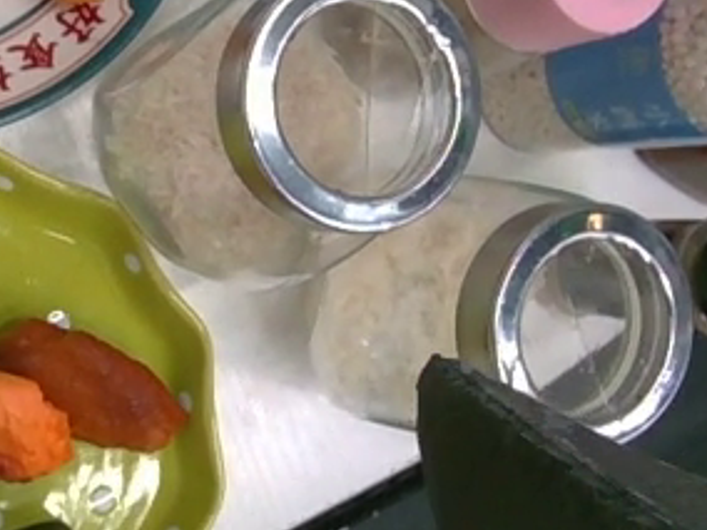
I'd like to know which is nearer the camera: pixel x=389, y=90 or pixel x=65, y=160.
pixel x=389, y=90

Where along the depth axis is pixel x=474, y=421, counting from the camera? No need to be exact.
around 133mm

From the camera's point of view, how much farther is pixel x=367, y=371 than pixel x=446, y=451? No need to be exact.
around 192mm

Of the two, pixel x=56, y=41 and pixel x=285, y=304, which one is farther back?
pixel x=285, y=304

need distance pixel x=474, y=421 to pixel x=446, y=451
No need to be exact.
around 12mm

